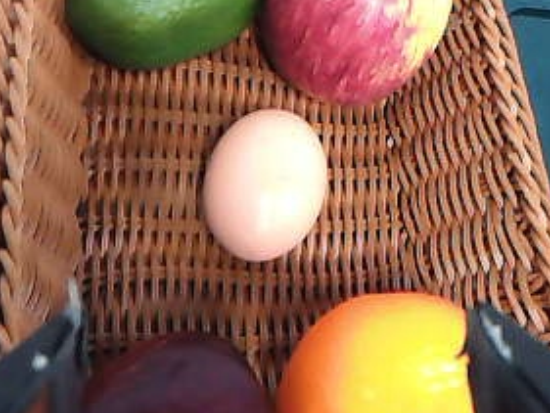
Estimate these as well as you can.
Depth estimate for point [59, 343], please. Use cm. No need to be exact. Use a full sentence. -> The range from the camera to point [59, 343] is 12 cm.
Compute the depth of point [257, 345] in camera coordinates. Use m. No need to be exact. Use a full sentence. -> The range from the camera to point [257, 345] is 0.33 m.
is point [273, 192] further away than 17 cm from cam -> Yep.
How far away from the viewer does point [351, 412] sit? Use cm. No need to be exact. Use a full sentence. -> Point [351, 412] sits 27 cm from the camera.
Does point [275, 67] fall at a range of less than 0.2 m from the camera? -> Nope.
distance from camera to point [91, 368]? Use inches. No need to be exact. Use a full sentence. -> Point [91, 368] is at a depth of 12 in.
